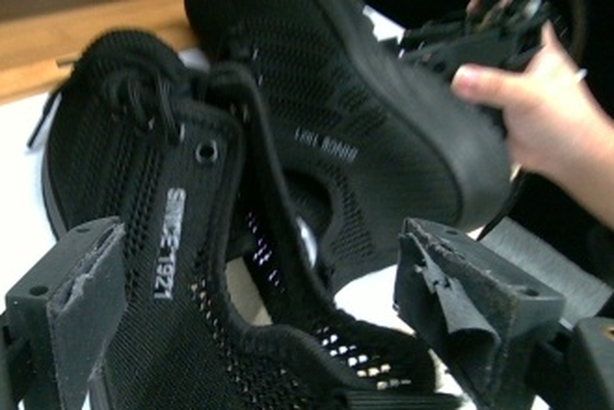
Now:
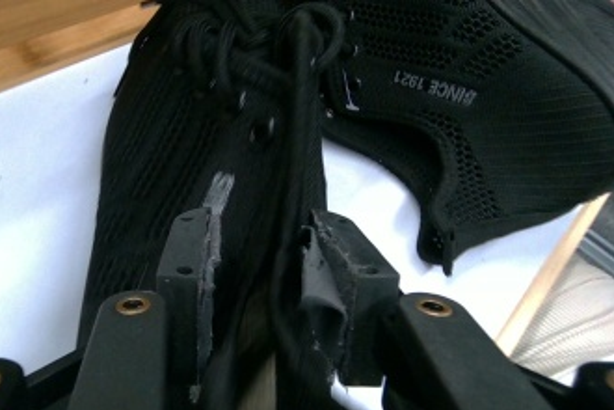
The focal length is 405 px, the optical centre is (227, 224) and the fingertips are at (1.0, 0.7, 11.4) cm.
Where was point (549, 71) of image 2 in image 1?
[407, 138]
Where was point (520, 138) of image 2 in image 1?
[389, 190]
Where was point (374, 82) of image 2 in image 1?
[280, 136]
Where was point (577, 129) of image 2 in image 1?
[429, 185]
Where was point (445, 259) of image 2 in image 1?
[329, 291]
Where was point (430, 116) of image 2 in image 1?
[324, 167]
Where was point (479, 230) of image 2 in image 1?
[357, 265]
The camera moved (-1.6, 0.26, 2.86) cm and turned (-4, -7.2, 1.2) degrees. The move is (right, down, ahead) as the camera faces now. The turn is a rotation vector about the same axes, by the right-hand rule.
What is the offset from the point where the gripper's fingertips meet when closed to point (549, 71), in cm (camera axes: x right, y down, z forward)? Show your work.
In image 1: (407, 138)
Lens distortion: small
Without the rotation = (407, 138) rotated by (4, 7.2, -1.2) degrees = (474, 96)
Shift in x = 474 − 549 = -75 px
Pixels from centre = 474 − 227 = 247 px
Depth = (focal length × move right − pixels from centre × move ahead) ÷ shift = (405 × (-1.6) − 247 × 2.86) ÷ (-75) = (-648 − 706.42) ÷ (-75) = -1354.42 ÷ (-75) = 18.1 cm
Right of the camera ≈ 14.6 cm
Down from the camera ≈ -6.8 cm
Offset = (right, down, depth) − fingertips = (14.6, -6.8, 18.1) − (1.0, 0.7, 11.4) = (13.6, -7.5, 6.7) cm
Would the fingertips close on that exact spot? no
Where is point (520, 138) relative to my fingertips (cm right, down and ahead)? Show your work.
In image 1: (389, 190)
Lens distortion: small
Without the rotation = (389, 190) rotated by (4, 7.2, -1.2) degrees = (452, 154)
Shift in x = 452 − 520 = -68 px
Pixels from centre = 452 − 227 = 225 px
Depth = (focal length × move right − pixels from centre × move ahead) ÷ shift = (405 × (-1.6) − 225 × 2.86) ÷ (-68) = (-648 − 643.5) ÷ (-68) = -1291.5 ÷ (-68) = 19.0 cm
Right of the camera ≈ 13.9 cm
Down from the camera ≈ -4.0 cm
Offset = (right, down, depth) − fingertips = (13.9, -4.0, 19.0) − (1.0, 0.7, 11.4) = (12.9, -4.7, 7.6) cm
Would the fingertips close on that exact spot? no
